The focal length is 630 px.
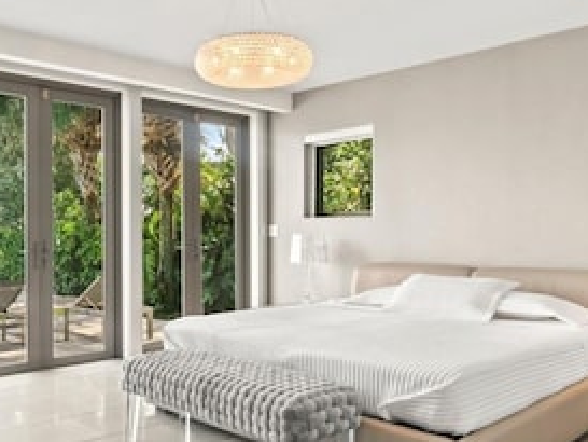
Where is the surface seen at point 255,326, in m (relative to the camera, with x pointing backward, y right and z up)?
(-4.09, -0.28, -0.70)

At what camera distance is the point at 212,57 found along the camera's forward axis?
3497 mm

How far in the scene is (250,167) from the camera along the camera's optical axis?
7.12m

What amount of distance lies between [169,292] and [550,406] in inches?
155

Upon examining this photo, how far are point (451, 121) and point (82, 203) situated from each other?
338 centimetres

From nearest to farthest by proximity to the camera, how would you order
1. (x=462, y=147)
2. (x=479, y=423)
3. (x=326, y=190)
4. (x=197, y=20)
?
(x=479, y=423)
(x=197, y=20)
(x=462, y=147)
(x=326, y=190)

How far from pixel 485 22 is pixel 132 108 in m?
3.04

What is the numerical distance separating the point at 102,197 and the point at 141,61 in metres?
1.29

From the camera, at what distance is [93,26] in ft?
15.1

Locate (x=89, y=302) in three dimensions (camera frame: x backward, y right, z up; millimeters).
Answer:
(-5624, -1928, -766)

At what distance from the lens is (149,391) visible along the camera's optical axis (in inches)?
130

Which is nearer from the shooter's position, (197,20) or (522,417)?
(522,417)

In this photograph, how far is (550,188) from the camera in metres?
5.17

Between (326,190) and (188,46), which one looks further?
(326,190)

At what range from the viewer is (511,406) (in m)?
3.10

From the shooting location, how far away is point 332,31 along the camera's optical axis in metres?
4.87

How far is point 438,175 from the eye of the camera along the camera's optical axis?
580 cm

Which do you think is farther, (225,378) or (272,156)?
(272,156)

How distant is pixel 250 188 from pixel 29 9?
339 centimetres

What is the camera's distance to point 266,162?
7.18m

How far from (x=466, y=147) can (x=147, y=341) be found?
11.1ft

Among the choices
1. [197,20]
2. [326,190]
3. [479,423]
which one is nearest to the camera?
[479,423]

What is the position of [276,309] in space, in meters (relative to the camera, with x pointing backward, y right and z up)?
(-4.86, -0.16, -0.69)
